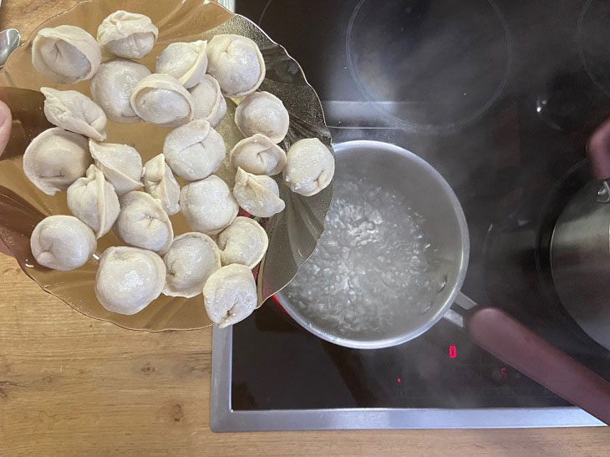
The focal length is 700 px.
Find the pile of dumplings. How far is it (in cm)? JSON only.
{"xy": [153, 181], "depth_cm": 47.2}
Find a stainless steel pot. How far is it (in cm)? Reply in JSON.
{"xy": [437, 227], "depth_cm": 59.0}
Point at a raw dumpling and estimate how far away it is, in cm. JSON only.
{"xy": [94, 201], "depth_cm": 45.0}
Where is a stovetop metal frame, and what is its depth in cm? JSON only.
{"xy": [370, 414], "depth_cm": 58.3}
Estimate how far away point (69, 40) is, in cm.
43.6
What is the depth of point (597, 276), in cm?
54.8
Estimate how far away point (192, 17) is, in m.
0.506
